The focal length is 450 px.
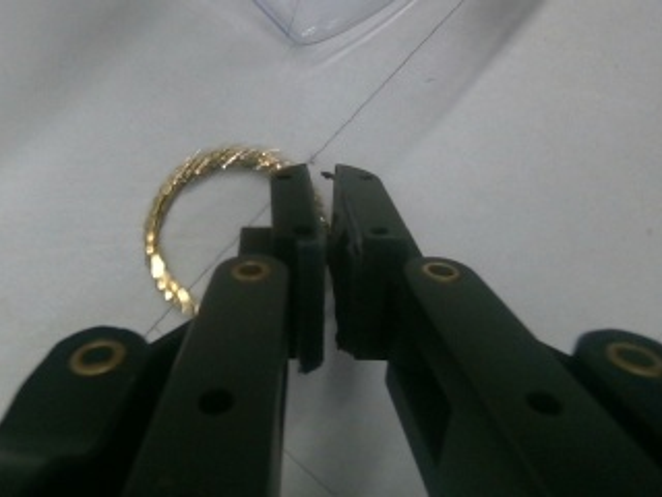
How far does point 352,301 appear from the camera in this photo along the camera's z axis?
0.280 ft

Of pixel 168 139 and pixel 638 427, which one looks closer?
pixel 638 427

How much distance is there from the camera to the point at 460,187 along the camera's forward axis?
11.7 cm

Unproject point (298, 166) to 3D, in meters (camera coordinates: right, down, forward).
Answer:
(-0.008, -0.020, 0.112)

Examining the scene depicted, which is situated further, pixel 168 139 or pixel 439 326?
pixel 168 139

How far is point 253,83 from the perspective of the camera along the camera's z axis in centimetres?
11.6

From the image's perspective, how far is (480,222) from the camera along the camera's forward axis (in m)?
0.116

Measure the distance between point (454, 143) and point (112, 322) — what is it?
9.5 centimetres

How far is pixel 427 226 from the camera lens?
11.4cm

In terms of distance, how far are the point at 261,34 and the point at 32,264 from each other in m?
0.083

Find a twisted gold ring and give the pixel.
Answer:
(160, 230)

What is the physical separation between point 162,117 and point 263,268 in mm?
59

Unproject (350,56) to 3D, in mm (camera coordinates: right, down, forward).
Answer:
(5, -52, 122)

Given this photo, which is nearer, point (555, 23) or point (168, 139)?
point (168, 139)

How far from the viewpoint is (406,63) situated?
0.123 metres

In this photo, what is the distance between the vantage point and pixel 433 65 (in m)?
0.124

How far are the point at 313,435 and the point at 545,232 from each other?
0.247 ft

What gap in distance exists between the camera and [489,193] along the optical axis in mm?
118
